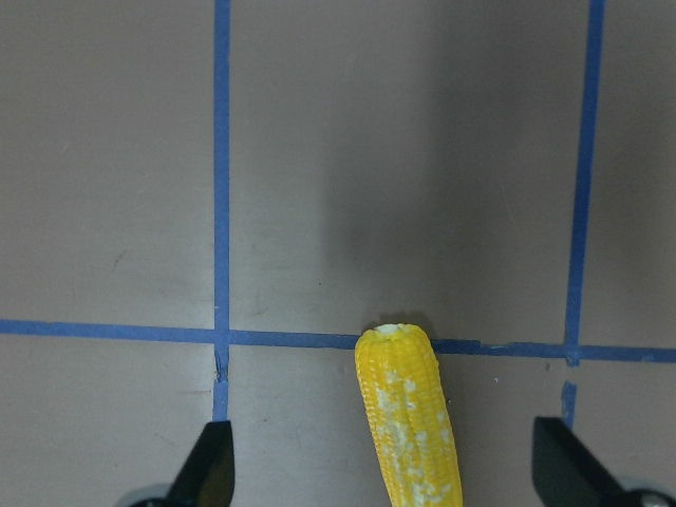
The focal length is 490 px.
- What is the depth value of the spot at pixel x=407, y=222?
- It's about 32.8cm away.
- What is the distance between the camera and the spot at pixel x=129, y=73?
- About 31.7cm.
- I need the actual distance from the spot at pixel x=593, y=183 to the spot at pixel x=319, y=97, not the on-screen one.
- Around 19.0cm.
